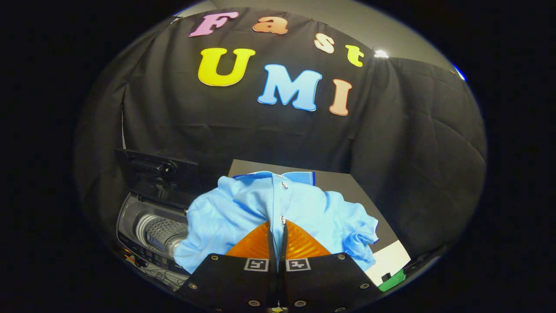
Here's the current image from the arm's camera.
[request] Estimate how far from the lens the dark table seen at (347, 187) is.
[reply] 395 mm
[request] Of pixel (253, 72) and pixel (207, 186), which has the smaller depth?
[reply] Pixel (253, 72)
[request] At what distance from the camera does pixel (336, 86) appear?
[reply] 775 mm
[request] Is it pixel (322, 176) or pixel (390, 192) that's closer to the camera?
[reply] Pixel (322, 176)
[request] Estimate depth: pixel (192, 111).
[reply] 648 mm
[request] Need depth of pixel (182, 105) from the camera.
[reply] 605 mm
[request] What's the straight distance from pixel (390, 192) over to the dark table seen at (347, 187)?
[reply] 660 mm
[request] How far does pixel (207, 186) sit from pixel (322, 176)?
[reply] 810 mm
